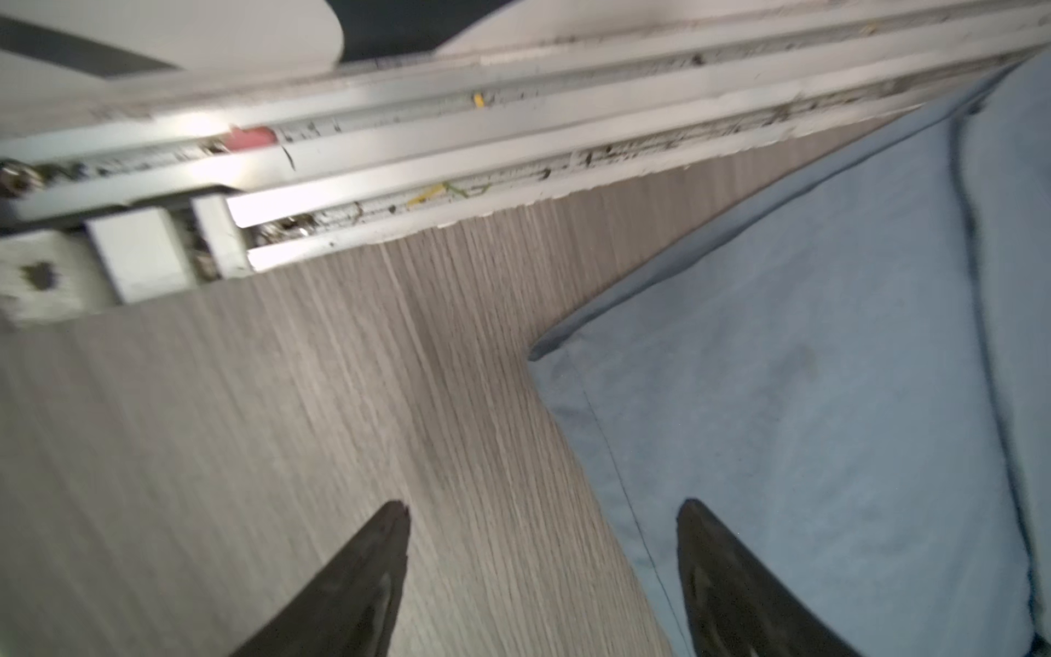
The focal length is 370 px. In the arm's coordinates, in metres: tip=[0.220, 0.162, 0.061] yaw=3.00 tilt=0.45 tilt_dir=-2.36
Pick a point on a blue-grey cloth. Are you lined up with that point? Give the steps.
Blue-grey cloth: pixel (768, 379)
Where the gripper would land: (494, 437)
Gap right in the image ≈ 0.130 m
Gap up in the image ≈ 0.012 m
Image right, in the arm's axes = (cos(yaw), sin(yaw)) = (cos(3.00), sin(3.00)) = (-0.990, 0.141)
Image up, in the arm's axes = (-sin(yaw), cos(yaw)) = (-0.141, -0.990)
Move = gap right * image right + gap up * image up = 0.130 * (-0.990, 0.141) + 0.012 * (-0.141, -0.990) = (-0.130, 0.006) m
Target = tip + move = (0.220, 0.162) + (-0.130, 0.006) = (0.090, 0.168) m
Distance to move = sqrt((-0.130)^2 + 0.006^2) = 0.130 m
Lined up (within 0.02 m)? 0.130 >= 0.02, so no
